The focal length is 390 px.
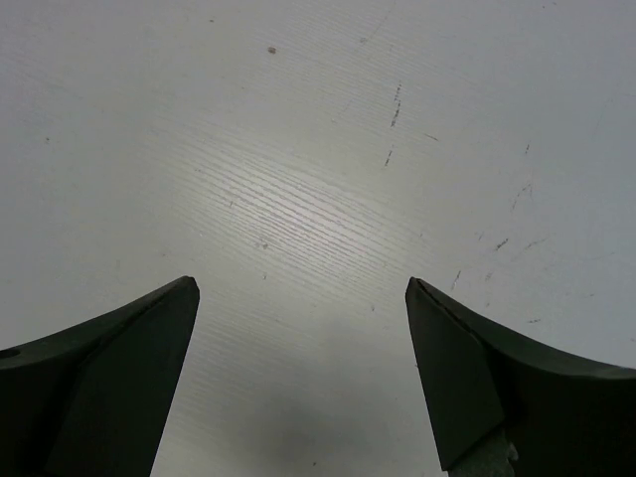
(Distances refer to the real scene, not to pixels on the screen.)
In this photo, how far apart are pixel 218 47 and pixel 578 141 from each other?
0.966 feet

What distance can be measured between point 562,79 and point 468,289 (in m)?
0.188

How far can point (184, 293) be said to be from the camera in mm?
136

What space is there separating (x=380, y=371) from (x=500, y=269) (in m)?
0.116

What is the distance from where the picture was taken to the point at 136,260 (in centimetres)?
28.4

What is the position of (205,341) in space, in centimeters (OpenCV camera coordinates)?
(-8.1, 6.9, 27.7)

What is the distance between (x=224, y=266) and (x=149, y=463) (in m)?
0.182

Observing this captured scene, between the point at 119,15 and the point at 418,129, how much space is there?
25.7 centimetres

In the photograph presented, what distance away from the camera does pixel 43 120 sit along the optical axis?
0.977 feet

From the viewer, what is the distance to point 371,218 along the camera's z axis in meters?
0.291

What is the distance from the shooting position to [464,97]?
1.001 ft

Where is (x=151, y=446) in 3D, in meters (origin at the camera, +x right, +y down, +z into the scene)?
(-0.048, 0.058, 0.111)

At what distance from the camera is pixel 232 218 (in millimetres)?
289

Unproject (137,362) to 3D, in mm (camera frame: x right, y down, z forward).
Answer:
(-47, 31, 101)

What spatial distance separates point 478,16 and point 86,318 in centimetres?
38.5

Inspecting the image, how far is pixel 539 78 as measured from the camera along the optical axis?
309mm

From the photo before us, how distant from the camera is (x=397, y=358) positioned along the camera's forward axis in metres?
0.277

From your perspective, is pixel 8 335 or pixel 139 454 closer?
pixel 139 454

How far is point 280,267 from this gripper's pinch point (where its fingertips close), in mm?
137

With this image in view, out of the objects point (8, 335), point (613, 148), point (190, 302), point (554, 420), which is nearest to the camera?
point (554, 420)

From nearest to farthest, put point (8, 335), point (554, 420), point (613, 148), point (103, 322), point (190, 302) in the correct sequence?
point (554, 420) → point (103, 322) → point (190, 302) → point (8, 335) → point (613, 148)

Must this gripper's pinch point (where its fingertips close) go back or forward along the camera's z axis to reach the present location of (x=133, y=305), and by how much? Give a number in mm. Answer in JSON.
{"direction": "back", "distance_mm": 39}

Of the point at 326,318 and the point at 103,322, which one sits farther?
the point at 326,318

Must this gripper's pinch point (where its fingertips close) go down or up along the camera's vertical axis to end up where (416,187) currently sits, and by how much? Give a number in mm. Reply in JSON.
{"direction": "up", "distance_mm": 60}

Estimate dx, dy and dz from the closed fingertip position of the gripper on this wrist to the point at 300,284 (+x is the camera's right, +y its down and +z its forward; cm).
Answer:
(-0.7, 1.3, 13.4)

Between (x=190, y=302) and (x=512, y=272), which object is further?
(x=512, y=272)

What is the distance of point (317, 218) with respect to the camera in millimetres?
290
